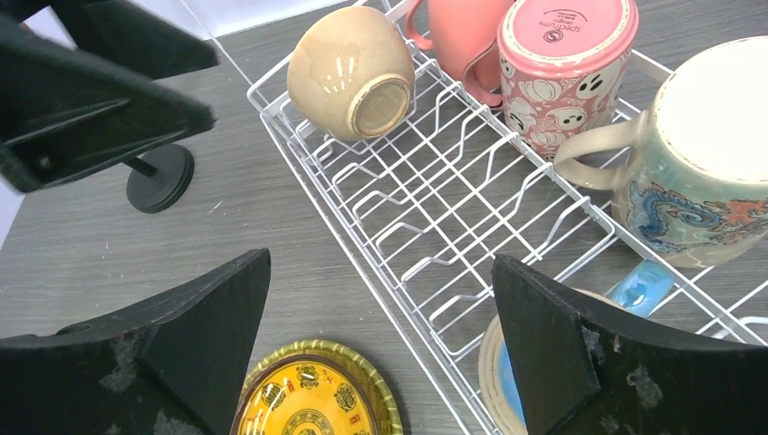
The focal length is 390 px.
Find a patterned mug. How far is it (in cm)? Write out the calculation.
Location: (563, 38)
Endpoints: (502, 80), (621, 80)
Size in the image = 621 - 502 = 119 px
Actual size ≈ 7.7 cm
Distance from the camera = focal length × actual size / size in the image = 390 × 7.7 / 119 = 25.2 cm
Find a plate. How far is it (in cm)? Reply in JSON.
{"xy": [315, 391], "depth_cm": 34.4}
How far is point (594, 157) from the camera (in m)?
0.369
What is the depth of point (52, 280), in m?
0.563
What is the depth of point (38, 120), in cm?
16.7
